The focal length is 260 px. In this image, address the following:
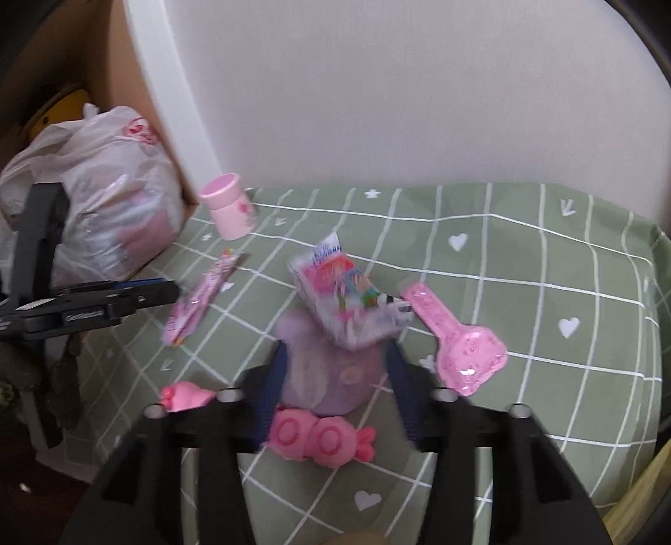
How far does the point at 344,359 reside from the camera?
16.1 cm

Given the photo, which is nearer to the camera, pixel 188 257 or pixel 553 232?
pixel 553 232

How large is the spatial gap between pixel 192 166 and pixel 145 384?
12.39 inches

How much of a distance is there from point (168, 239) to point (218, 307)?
18.3 centimetres

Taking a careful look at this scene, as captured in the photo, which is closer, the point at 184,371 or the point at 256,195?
the point at 184,371

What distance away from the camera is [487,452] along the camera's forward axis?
10.2cm

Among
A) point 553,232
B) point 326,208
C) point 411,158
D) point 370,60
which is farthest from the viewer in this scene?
point 326,208

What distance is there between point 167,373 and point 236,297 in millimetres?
92

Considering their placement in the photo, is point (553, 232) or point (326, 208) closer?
point (553, 232)

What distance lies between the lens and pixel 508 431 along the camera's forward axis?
0.056 meters

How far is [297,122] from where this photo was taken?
0.249 meters

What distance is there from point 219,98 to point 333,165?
191 millimetres

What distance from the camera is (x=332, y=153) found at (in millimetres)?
263

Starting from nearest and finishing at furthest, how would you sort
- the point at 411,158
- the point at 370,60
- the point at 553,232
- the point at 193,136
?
the point at 553,232 < the point at 370,60 < the point at 411,158 < the point at 193,136

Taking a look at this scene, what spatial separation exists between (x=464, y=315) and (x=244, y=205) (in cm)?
23.9

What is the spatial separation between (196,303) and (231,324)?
0.159 ft

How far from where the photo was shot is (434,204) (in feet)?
0.653

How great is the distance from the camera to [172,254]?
277 millimetres

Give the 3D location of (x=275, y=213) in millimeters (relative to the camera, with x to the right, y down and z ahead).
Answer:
(-66, -76, 277)

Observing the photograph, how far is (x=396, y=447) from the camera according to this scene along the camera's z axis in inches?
4.78

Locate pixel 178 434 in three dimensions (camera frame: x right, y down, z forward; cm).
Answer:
(-5.0, 4.9, 6.1)

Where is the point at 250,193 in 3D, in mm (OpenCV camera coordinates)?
(-112, -116, 319)

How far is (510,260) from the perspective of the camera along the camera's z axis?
147 mm
